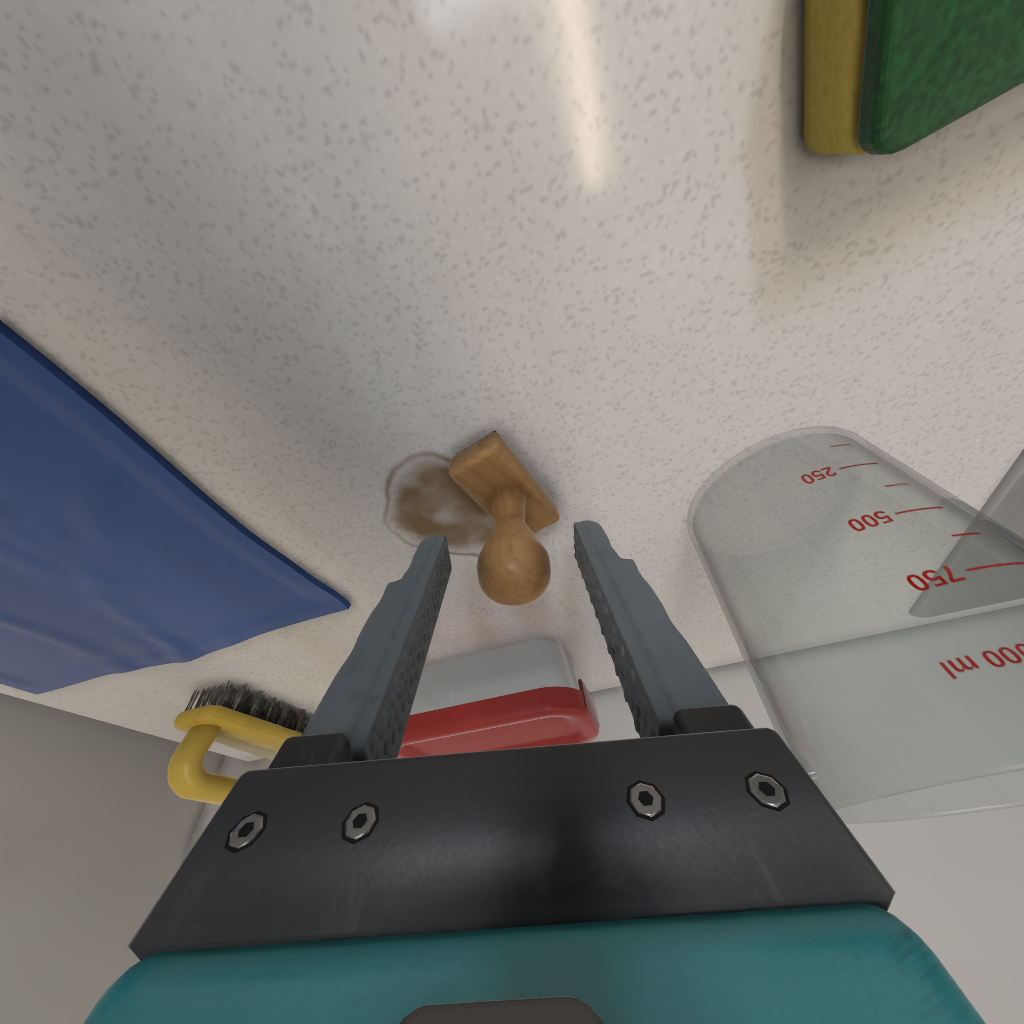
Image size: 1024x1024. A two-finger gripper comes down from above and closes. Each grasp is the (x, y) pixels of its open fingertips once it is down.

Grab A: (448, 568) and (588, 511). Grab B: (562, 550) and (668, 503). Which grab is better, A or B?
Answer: A

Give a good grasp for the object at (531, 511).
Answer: [[469, 563], [563, 516]]

